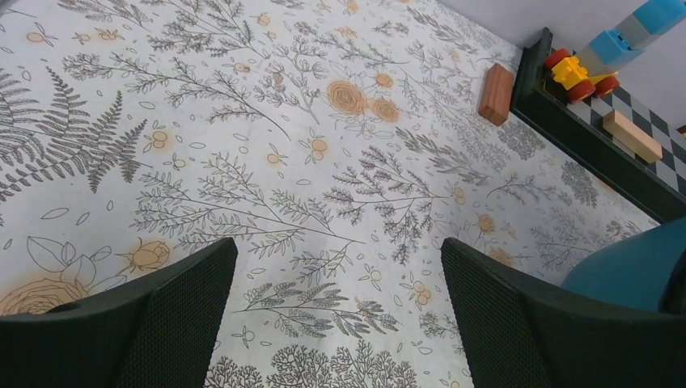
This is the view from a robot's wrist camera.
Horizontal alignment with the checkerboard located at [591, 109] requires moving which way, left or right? right
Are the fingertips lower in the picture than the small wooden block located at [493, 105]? yes
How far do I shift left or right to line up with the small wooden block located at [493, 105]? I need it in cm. right 16.7 cm
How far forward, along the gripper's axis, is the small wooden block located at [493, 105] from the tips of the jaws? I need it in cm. 24.4 cm
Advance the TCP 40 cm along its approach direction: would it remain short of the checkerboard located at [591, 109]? no
